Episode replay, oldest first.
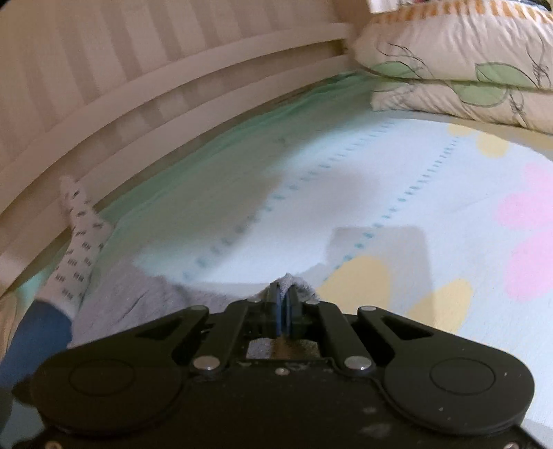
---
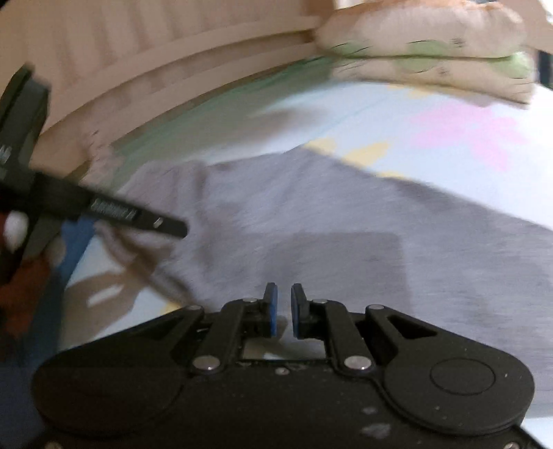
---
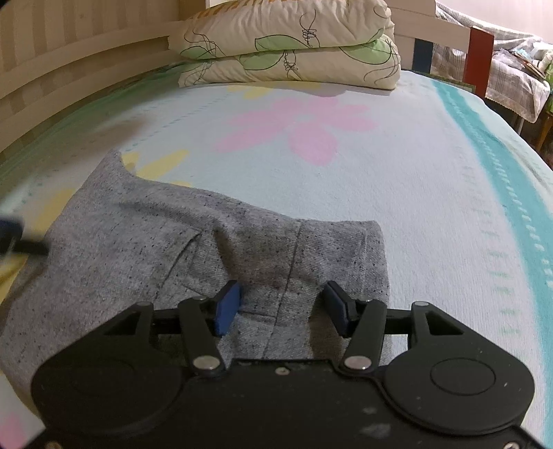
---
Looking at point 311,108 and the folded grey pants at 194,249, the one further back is point 311,108.
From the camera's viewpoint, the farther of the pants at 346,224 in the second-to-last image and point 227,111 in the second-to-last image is point 227,111 in the second-to-last image.
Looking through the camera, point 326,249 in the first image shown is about 29.4cm away.
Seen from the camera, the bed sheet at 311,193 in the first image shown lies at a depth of 38.9cm.
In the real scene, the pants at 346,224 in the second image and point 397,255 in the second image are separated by 6.4cm, point to point.
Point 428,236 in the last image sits 20.0cm from the camera.
